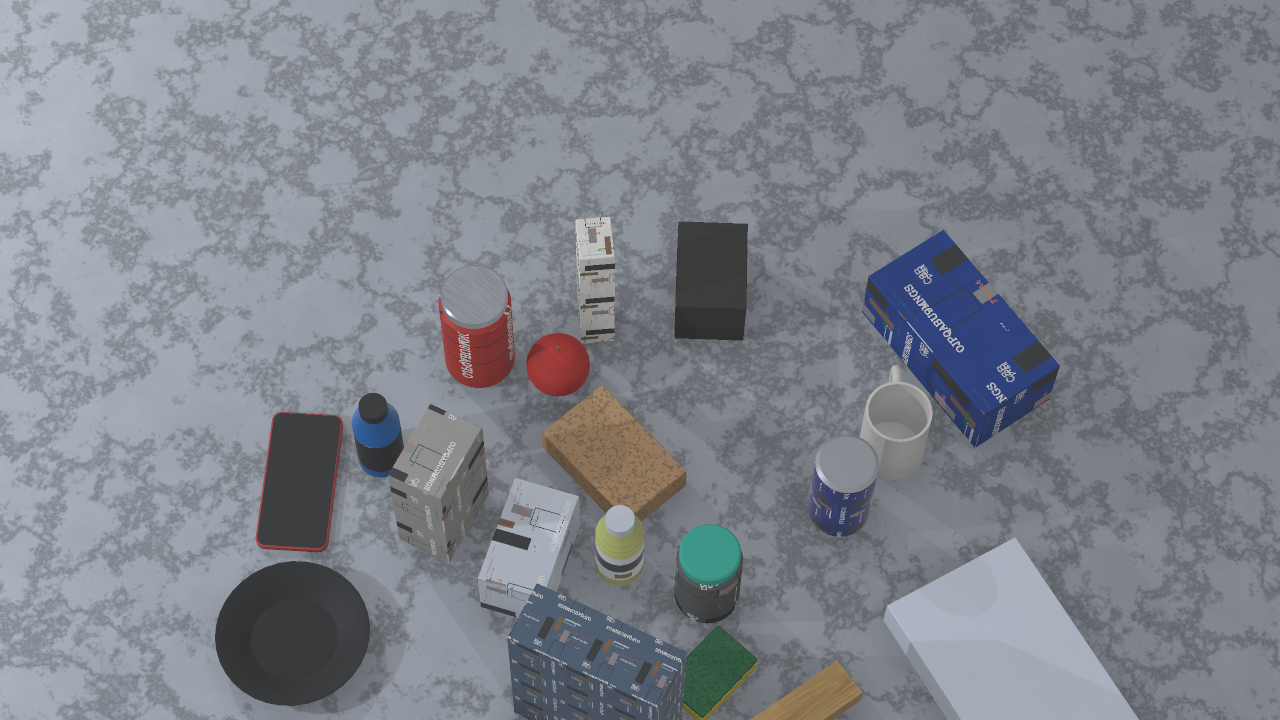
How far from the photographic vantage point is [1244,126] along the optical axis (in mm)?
3074

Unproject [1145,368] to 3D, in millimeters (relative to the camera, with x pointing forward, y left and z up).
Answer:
(2930, -555, -9)

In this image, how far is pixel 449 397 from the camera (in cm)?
290.6

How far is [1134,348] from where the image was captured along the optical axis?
9.650 ft

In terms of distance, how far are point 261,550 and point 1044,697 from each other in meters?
0.83

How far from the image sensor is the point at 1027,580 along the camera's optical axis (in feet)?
9.08

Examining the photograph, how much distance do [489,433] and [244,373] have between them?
27.9 cm

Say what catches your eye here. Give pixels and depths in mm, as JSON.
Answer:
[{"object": "mug", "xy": [897, 425], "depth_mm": 2891}]

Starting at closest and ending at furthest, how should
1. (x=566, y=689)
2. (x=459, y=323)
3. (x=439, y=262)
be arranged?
1. (x=566, y=689)
2. (x=459, y=323)
3. (x=439, y=262)

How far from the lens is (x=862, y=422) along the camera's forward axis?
2.90m

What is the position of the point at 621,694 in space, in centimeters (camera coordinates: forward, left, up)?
(253.7, 1.8, -31.8)

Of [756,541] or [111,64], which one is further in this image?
[111,64]

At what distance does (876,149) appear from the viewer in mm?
3055

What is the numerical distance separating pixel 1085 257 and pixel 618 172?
0.54 m

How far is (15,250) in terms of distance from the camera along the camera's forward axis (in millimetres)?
2984

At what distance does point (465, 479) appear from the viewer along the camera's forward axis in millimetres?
2732

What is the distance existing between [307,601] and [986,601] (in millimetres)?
707

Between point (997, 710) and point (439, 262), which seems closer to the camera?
point (997, 710)
